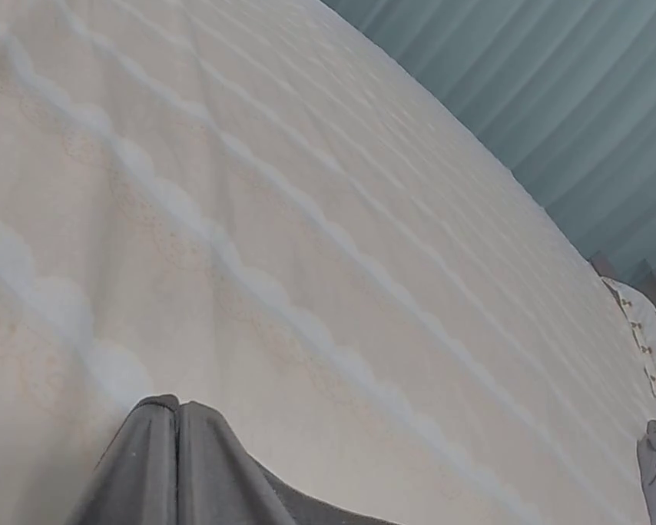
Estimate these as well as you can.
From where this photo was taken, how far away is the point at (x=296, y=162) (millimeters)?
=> ~268 millimeters
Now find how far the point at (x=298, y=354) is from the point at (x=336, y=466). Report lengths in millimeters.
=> ~47 millimeters
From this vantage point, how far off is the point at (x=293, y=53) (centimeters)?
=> ~43.8 centimeters
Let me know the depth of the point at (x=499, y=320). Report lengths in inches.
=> ~14.4 inches
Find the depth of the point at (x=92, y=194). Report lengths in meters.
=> ~0.132 meters
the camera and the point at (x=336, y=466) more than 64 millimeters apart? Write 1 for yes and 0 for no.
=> 1
